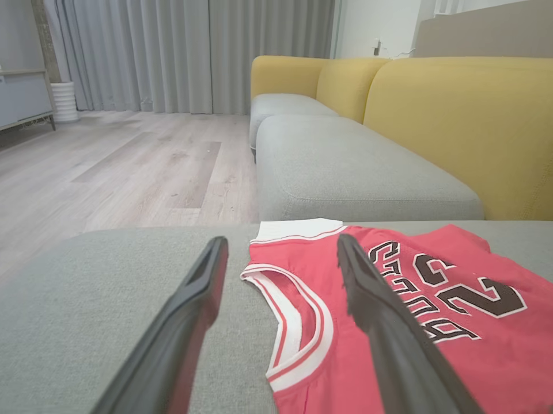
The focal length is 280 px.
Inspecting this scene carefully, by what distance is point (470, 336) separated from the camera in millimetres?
244

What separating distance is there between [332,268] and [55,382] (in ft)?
0.923

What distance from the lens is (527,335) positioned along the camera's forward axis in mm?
259

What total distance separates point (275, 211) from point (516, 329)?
1.694ft

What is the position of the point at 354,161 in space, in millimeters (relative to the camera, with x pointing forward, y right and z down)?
(825, 228, -133)

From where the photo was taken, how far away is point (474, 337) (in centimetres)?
24.3

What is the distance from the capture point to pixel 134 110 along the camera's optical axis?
3558mm

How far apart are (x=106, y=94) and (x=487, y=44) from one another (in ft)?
12.420

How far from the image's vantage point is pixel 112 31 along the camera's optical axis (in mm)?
3173

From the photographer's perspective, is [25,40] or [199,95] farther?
[199,95]

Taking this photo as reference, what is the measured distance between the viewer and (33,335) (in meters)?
0.260

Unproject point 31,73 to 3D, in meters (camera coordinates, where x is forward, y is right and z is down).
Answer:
(2.178, -1.908, -1.046)

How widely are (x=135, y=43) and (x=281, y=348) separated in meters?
3.940

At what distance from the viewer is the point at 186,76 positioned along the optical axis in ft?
11.298

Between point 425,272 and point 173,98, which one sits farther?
point 173,98

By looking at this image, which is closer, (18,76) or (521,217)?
(521,217)

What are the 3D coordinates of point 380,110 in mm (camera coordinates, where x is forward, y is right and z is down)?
(1444, 531, -494)

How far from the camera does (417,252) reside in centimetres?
33.4

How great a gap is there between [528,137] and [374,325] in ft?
2.772

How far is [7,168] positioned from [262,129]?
1.556 metres

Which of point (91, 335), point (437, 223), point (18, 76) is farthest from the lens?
point (18, 76)

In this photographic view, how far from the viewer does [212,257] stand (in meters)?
0.092

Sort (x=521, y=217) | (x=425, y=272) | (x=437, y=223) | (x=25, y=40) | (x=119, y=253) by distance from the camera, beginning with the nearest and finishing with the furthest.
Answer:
(x=425, y=272) < (x=119, y=253) < (x=437, y=223) < (x=521, y=217) < (x=25, y=40)
